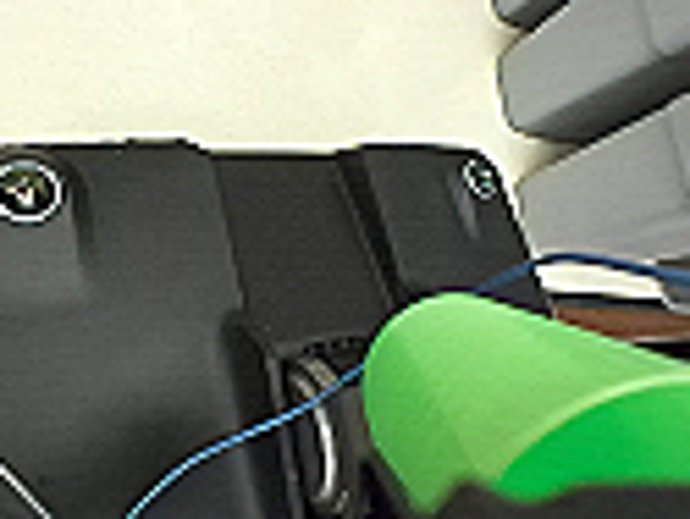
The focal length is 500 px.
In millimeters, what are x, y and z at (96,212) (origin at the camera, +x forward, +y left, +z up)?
(425, 219, 41)

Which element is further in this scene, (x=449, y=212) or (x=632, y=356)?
(x=449, y=212)

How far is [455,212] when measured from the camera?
2.124 feet

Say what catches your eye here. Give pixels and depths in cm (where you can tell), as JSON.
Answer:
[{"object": "thin blue wire", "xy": [256, 433]}, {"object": "bright green cup", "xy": [532, 400], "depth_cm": 14.0}]

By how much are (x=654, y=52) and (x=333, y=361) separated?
2.470 feet

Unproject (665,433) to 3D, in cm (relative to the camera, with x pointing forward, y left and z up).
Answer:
(17.7, -10.7, -5.8)

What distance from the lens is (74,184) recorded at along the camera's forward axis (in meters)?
0.42

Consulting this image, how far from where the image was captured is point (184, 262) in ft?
1.46

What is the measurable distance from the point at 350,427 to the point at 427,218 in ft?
1.08

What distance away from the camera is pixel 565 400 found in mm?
132

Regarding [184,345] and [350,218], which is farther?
[350,218]

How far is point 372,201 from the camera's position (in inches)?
23.42

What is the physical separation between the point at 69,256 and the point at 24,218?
1.84 inches

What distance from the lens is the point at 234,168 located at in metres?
0.55

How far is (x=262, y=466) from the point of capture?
0.40 meters

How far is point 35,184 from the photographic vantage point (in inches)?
15.89

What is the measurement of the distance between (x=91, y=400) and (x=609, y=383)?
1.214 feet

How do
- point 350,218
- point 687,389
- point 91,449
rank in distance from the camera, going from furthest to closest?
point 350,218
point 91,449
point 687,389
